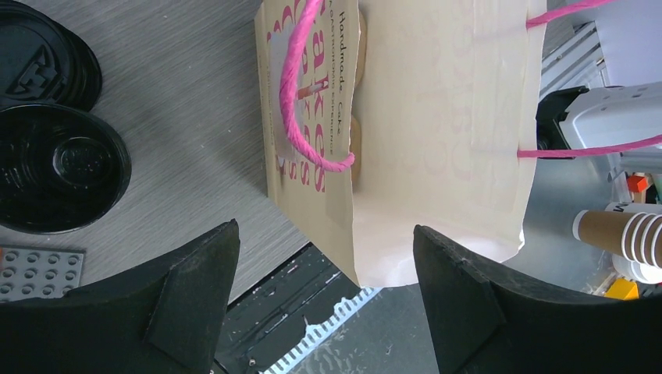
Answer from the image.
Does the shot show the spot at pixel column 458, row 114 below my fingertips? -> no
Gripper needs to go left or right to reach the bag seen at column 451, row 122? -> right
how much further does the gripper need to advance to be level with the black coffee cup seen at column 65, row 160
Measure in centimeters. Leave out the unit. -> 13.1
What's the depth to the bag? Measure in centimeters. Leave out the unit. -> 24.9
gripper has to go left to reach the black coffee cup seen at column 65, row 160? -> yes
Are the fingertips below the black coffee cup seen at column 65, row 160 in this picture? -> yes
